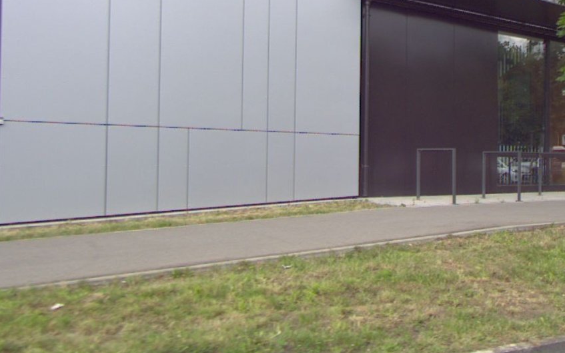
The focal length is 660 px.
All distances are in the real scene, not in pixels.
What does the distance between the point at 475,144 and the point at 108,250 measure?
821cm

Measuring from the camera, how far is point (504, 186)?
515 inches

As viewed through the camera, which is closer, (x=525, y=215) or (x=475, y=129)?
(x=525, y=215)

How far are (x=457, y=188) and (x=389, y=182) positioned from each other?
1679 mm

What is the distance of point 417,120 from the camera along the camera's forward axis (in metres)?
11.9

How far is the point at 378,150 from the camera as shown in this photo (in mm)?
11463

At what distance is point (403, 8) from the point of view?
38.0ft

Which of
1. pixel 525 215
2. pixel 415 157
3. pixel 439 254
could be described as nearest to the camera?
pixel 439 254

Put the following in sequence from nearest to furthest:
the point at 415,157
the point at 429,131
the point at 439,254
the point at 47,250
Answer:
the point at 439,254
the point at 47,250
the point at 415,157
the point at 429,131

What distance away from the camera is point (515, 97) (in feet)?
62.4

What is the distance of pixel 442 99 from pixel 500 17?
2234mm

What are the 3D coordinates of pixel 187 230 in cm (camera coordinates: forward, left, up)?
(781, 106, -59)

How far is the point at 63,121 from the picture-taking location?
879 cm

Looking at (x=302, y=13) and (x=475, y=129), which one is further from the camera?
(x=475, y=129)

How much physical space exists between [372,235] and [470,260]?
1154mm

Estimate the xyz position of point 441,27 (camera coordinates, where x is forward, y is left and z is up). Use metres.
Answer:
(12.07, -3.02, 2.72)

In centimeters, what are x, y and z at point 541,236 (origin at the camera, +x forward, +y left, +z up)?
(710, -292, -66)

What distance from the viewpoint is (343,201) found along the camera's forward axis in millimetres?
10160

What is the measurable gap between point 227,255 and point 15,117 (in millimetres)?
3831

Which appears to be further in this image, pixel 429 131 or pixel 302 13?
pixel 429 131

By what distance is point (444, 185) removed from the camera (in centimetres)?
1233

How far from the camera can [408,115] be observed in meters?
11.7

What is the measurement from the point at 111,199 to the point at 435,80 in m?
6.27
